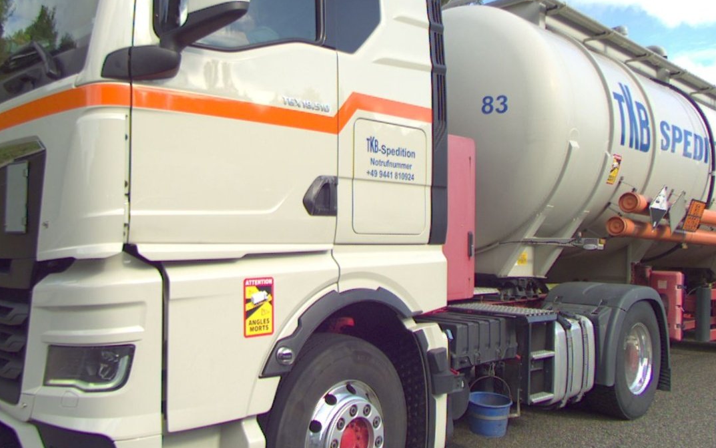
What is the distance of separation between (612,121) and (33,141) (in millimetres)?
4787

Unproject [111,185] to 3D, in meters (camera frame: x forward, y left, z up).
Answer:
(2.42, 0.94, 0.14)

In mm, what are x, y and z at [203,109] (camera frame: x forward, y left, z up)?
(2687, 641, 455)

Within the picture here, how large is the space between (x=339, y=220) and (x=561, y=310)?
2.49m

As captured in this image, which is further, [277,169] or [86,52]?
[277,169]

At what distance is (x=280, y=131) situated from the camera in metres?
2.98

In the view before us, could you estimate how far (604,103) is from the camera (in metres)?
5.89

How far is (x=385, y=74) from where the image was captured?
11.6ft

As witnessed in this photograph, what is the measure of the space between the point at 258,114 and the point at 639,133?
4479 mm

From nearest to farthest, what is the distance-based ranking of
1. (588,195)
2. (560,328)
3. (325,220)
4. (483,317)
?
(325,220), (483,317), (560,328), (588,195)

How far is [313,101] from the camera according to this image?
10.3ft

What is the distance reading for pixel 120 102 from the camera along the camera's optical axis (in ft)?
8.11

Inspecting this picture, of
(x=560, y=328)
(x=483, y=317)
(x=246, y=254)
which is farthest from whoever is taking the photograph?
(x=560, y=328)

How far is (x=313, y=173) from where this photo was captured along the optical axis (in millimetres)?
3117

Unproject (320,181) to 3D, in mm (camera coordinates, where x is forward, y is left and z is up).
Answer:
(3170, 184, 193)

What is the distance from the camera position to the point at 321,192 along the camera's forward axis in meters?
3.15

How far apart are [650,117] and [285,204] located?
4.72 metres

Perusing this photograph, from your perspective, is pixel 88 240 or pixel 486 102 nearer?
pixel 88 240

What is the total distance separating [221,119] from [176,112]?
0.22 meters

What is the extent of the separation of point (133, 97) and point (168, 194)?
389 mm

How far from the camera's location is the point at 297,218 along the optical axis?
3.06 meters

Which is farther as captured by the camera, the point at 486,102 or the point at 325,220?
the point at 486,102

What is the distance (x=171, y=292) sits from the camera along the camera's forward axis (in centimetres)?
272
